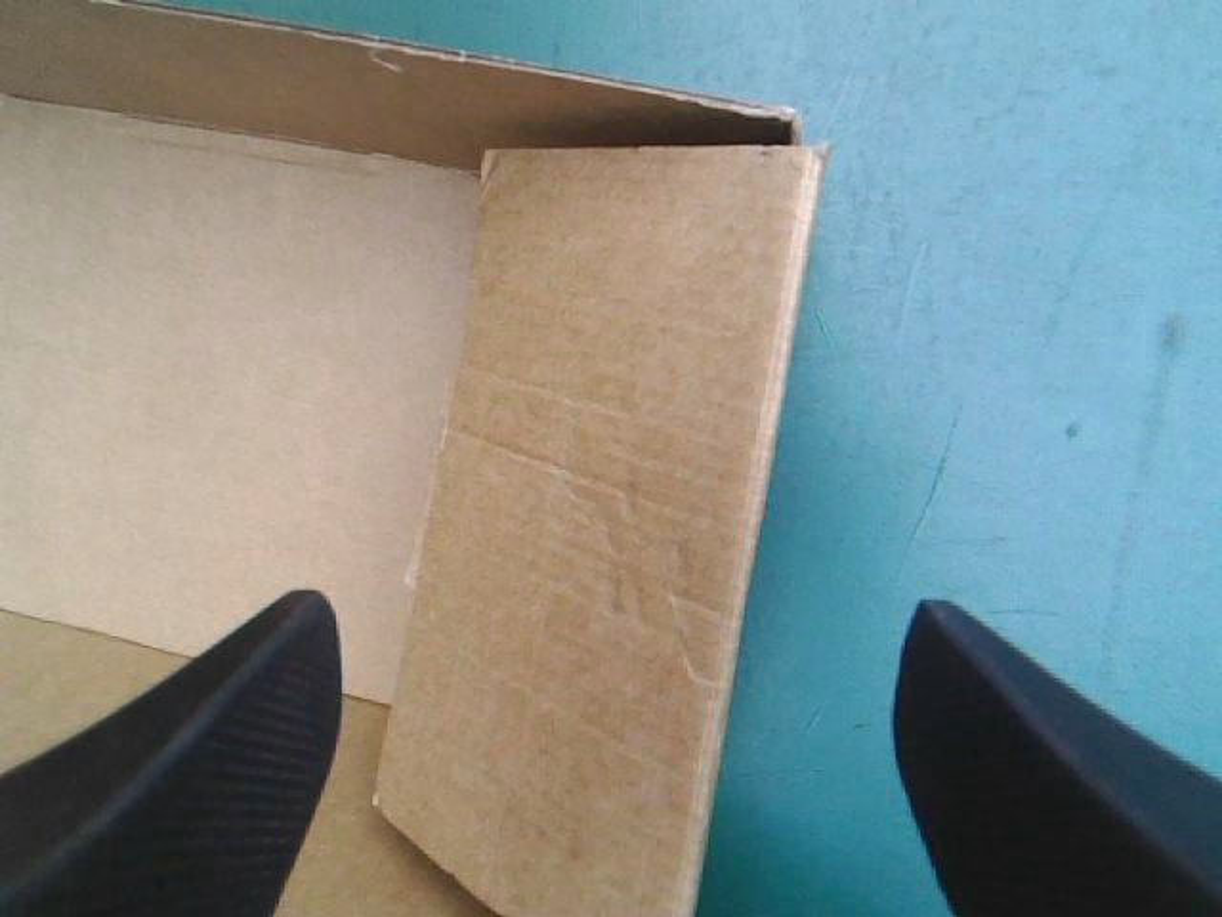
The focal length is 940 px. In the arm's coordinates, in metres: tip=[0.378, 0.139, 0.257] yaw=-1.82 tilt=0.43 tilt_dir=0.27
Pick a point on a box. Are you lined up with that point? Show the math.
Box: pixel (252, 214)
Spot straight below the gripper: (685, 583)
Gap right in the picture ≈ -0.161 m
Gap up in the picture ≈ 0.097 m
Picture right, in the arm's axes = (cos(yaw), sin(yaw)) = (cos(-1.82), sin(-1.82)) = (-0.247, -0.969)
Picture up, in the arm's axes = (-sin(yaw), cos(yaw)) = (0.969, -0.247)
Move = gap right · picture right + gap up · picture up = -0.161 · (-0.247, -0.969) + 0.097 · (0.969, -0.247) = (0.134, 0.132) m
New position = tip + move = (0.378, 0.139) + (0.134, 0.132) = (0.512, 0.271) m
Distance to move = √(0.134² + 0.132²) = 0.188 m
Lined up (within 0.02 m)? 0.188 ≥ 0.02, so no
